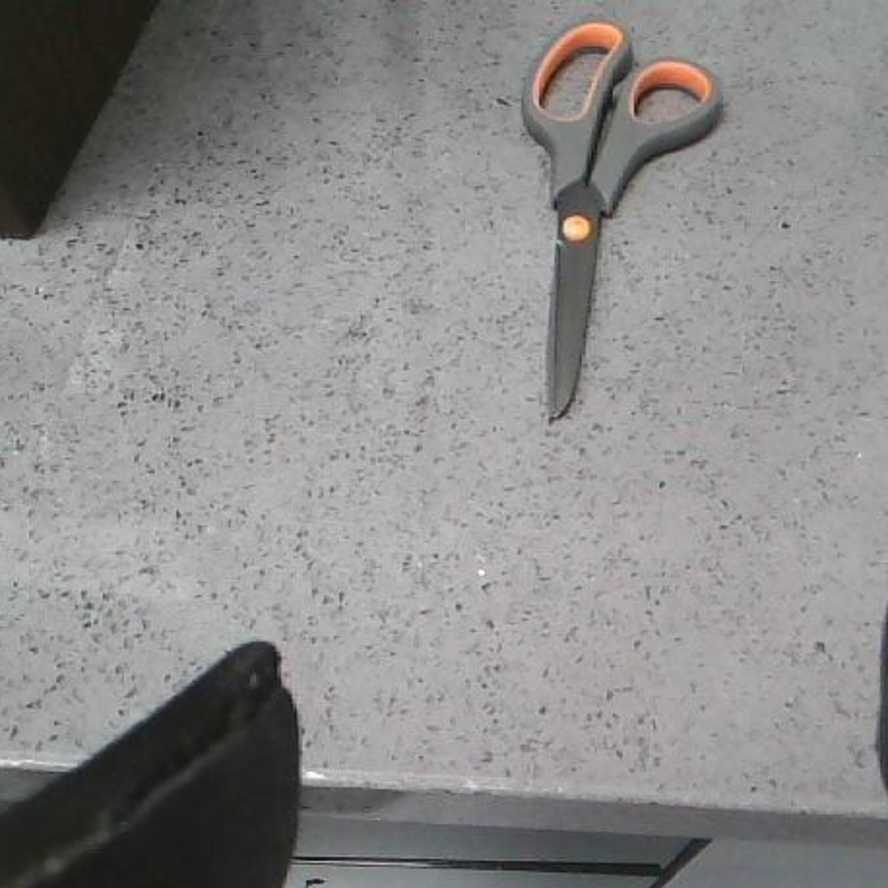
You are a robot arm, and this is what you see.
The scissors lies ahead of the gripper tips, along the gripper axis, by eleven inches.
